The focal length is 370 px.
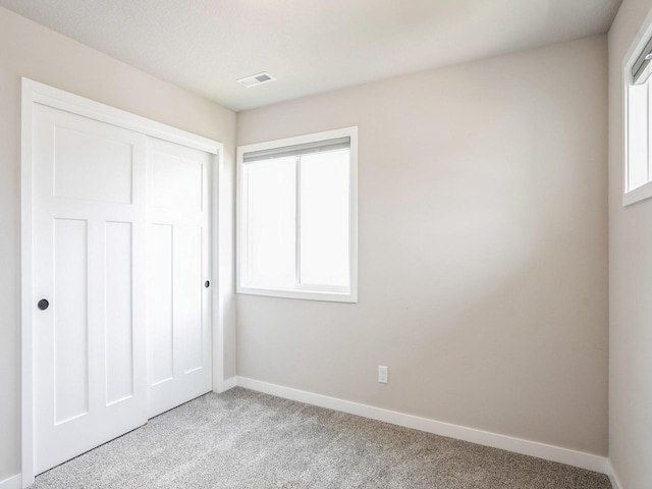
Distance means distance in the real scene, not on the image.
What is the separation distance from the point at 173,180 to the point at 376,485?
257 centimetres

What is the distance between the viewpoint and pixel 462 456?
90.0 inches

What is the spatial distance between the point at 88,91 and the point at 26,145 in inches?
21.3

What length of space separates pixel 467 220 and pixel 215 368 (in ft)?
8.14

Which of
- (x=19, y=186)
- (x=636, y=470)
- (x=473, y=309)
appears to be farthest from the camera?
(x=473, y=309)

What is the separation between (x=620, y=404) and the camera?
1.88m

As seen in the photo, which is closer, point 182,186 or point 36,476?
point 36,476

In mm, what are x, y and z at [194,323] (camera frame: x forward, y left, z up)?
(3154, 1138, -681)

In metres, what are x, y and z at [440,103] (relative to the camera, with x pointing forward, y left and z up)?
(2.57, -0.81, 0.99)

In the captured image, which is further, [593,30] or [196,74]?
[196,74]

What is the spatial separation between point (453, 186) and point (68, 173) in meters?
2.49

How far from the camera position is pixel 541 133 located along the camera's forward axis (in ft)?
7.47

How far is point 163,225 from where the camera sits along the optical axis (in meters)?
2.89

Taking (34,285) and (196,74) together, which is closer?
(34,285)

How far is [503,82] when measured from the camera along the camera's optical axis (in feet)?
7.82

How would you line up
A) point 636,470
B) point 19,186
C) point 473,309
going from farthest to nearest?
point 473,309
point 19,186
point 636,470

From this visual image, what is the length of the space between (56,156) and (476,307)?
2.81m

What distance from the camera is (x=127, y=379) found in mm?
2602

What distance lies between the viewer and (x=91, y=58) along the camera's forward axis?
7.68 feet

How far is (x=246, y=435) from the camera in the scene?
253 centimetres

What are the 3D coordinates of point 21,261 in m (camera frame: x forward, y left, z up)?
(2.01, 1.67, -0.09)

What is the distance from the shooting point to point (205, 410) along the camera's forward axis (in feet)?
9.61

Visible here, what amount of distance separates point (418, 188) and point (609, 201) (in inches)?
43.9
